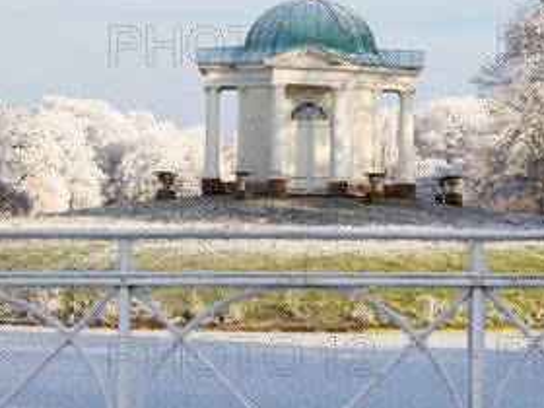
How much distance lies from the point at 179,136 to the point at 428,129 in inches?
620

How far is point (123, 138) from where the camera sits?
76731 mm

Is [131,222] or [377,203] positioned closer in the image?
[131,222]

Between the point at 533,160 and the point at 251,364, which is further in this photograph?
the point at 533,160

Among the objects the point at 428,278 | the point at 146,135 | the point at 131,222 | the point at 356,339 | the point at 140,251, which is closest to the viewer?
the point at 428,278

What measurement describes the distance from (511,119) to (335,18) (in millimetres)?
5856

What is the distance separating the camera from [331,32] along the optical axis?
35.2 m

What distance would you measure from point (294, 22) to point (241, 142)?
131 inches

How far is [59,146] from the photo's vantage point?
2548 inches

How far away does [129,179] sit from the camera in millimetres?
73130

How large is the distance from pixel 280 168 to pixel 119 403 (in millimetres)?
29617

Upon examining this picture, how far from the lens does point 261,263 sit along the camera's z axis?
18.1 metres

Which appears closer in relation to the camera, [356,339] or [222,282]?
[222,282]

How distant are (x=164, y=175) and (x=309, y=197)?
338cm

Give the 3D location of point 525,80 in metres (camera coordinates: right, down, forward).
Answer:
(5.88, -2.86, 32.24)

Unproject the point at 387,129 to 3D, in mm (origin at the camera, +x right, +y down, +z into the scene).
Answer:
(4895, -3164, 58851)

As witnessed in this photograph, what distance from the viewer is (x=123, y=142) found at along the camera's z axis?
76.4m

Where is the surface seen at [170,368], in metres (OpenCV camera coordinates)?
(-0.86, 1.38, 11.63)

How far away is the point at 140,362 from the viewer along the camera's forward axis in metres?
12.2

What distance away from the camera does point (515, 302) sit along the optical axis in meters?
15.8

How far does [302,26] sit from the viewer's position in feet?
115

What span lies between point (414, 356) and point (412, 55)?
23.2 metres

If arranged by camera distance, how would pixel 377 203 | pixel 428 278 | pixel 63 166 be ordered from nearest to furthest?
pixel 428 278
pixel 377 203
pixel 63 166
